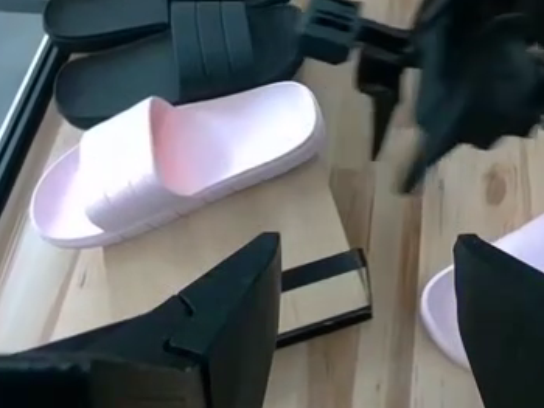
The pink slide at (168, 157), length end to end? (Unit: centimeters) approx. 26.7 cm
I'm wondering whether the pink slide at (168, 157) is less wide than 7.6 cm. no
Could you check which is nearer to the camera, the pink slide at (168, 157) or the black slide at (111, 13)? the pink slide
